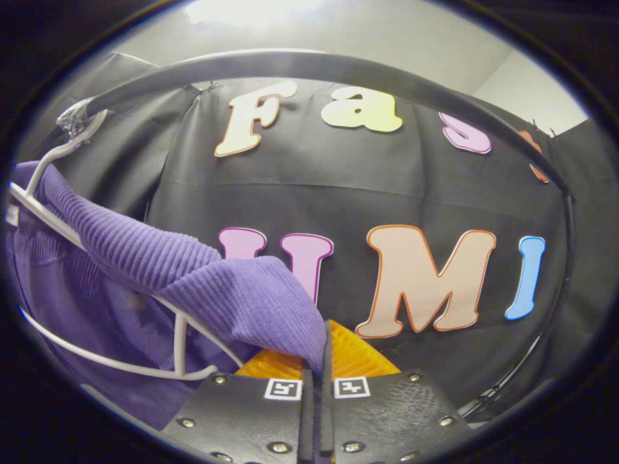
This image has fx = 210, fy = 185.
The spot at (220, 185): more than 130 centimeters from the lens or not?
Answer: No.
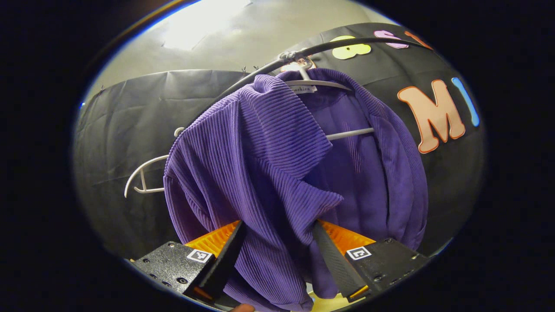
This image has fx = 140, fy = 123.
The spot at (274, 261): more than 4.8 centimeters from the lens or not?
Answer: Yes.
